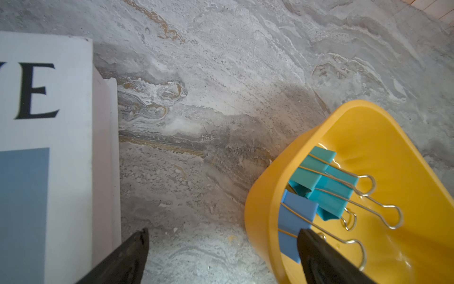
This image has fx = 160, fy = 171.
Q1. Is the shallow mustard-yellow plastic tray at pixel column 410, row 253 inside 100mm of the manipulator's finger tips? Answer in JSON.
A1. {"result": false}

